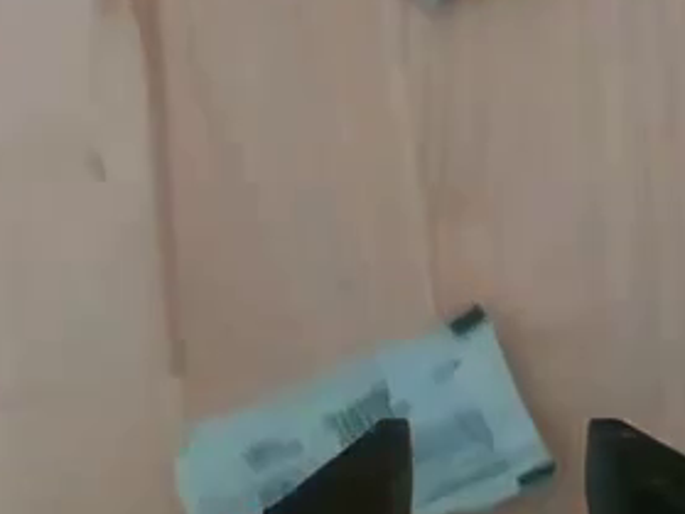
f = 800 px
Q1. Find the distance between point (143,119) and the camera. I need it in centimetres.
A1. 16.0 cm

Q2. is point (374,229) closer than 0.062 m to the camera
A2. no

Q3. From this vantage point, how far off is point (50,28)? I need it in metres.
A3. 0.169 m

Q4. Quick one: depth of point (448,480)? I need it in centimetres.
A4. 13.1 cm

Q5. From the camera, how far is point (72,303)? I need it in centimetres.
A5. 15.6 cm

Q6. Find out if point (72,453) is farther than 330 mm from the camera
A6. no

